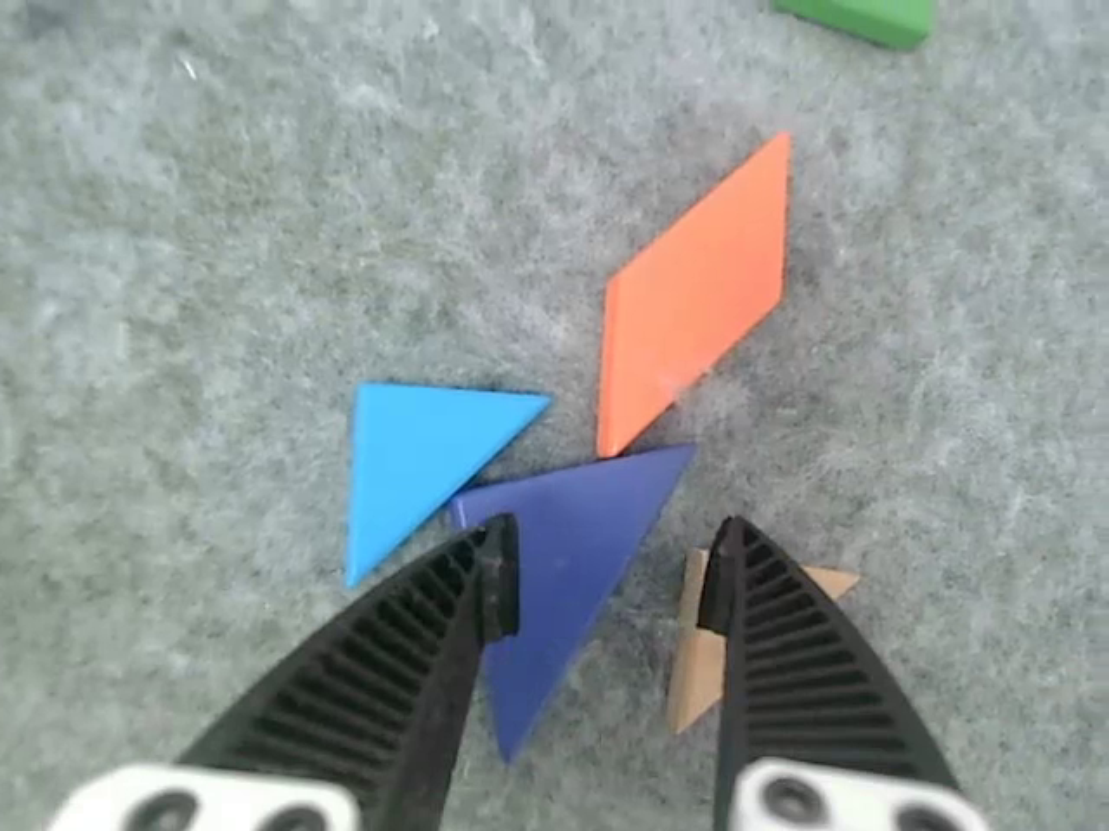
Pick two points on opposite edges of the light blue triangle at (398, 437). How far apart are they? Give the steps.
True size ~ 2.5 cm
Opposite edges: (355, 391), (451, 495)
Size in the image = sqrt((451 - 355)**2 + (495 - 391)**2) = 142 px
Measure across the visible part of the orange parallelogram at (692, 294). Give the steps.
True size ~ 2.6 cm
Opposite edges: (646, 245), (736, 341)
Size in the image = sqrt((736 - 646)**2 + (341 - 245)**2) = 132 px
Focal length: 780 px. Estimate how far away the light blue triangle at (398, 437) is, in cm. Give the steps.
Depth = focal length * true size / size in the image = 780 * 2.5 / 142 = 13.7 cm
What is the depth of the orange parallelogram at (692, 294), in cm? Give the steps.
Depth = focal length * true size / size in the image = 780 * 2.6 / 132 = 15.4 cm
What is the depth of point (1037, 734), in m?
0.180
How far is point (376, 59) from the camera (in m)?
0.145
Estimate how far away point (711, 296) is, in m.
0.154
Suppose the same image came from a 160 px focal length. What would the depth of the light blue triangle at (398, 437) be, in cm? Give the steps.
Depth = focal length * true size / size in the image = 160 * 2.5 / 142 = 2.8 cm
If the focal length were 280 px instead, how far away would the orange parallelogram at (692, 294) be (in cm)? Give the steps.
Depth = focal length * true size / size in the image = 280 * 2.6 / 132 = 5.5 cm
